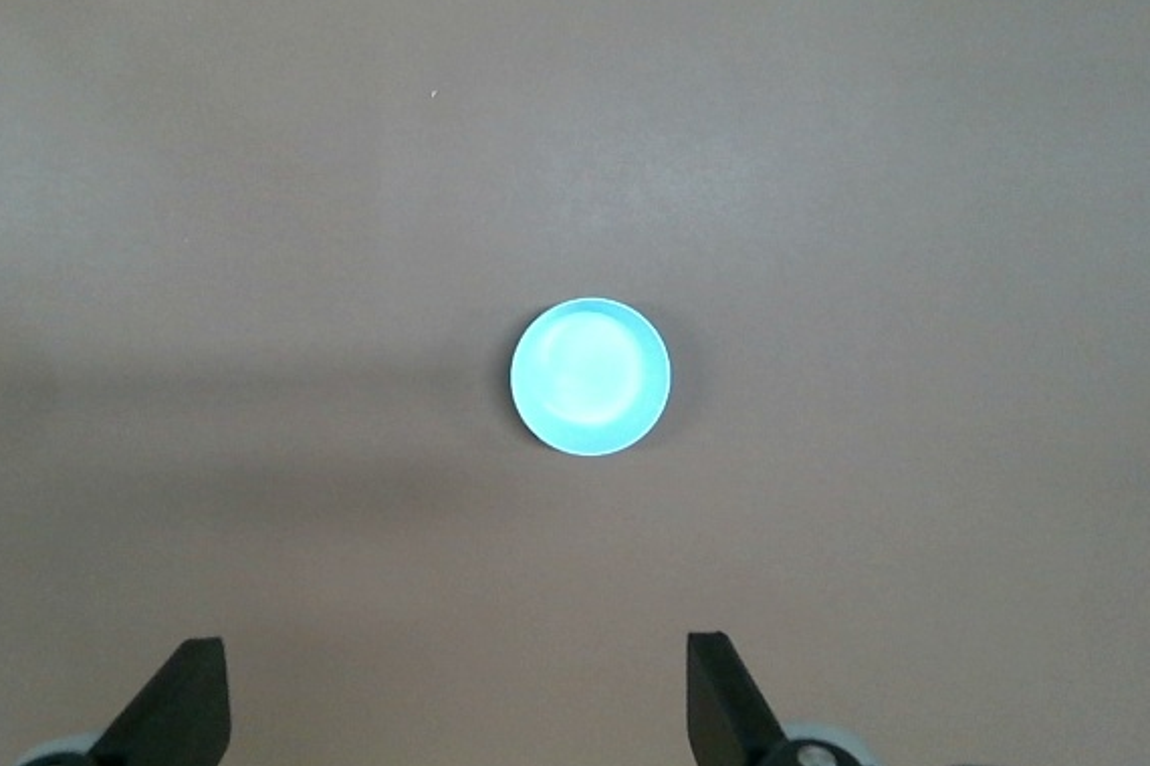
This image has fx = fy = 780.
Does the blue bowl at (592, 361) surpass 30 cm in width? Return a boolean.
False
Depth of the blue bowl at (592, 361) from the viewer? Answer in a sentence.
The distance between the lens and the blue bowl at (592, 361) is 62.2 cm.
